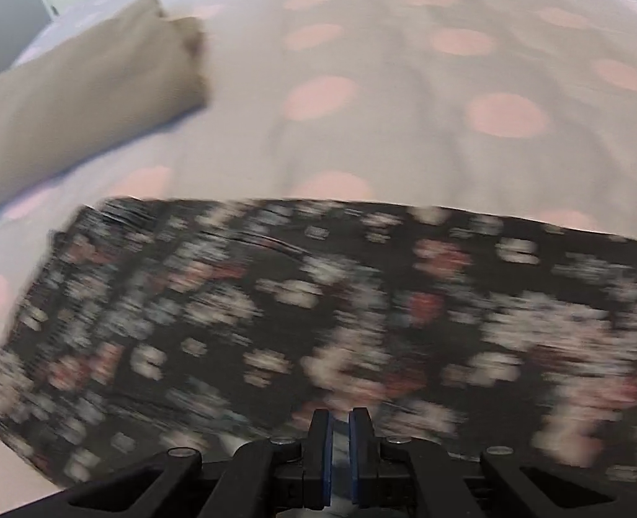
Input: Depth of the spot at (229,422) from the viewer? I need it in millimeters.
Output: 206 millimetres
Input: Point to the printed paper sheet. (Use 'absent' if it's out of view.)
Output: absent
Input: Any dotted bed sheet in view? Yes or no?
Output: yes
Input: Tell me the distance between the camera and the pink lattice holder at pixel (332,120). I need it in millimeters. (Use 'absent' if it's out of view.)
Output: absent
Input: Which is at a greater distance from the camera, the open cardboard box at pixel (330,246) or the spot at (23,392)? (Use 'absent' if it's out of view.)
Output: absent
